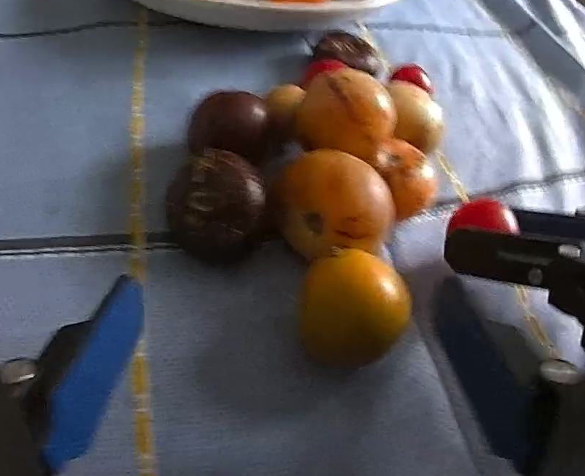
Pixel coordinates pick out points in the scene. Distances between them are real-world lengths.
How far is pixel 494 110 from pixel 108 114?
23.8 centimetres

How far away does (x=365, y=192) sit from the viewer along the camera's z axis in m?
0.155

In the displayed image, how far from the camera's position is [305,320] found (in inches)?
5.67

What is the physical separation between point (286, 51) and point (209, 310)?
17.6cm

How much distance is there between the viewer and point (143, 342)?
0.484 feet

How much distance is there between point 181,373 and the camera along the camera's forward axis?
144 millimetres

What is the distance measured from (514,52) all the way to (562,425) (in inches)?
14.00

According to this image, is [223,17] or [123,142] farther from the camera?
[223,17]

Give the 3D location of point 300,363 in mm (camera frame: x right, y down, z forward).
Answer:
(3, 44, 152)

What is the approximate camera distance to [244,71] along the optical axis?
242 millimetres

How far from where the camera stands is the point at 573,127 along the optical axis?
27.3 cm

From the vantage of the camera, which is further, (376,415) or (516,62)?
(516,62)

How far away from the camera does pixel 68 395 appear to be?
7.5 cm

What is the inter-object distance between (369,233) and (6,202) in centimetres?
15.3

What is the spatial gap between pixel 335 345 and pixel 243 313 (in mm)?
39

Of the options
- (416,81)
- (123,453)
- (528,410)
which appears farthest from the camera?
(416,81)

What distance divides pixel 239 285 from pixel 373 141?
0.077 m

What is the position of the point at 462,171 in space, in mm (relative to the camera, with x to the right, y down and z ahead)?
(92, -34, 227)

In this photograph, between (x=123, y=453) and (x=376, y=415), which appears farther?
(x=376, y=415)

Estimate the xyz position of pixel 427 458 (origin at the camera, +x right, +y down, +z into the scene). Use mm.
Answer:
(45, 77, 135)

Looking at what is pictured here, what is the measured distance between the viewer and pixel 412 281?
18.1 cm

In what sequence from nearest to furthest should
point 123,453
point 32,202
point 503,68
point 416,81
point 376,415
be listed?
1. point 123,453
2. point 376,415
3. point 32,202
4. point 416,81
5. point 503,68

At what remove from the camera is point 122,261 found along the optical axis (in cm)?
16.4
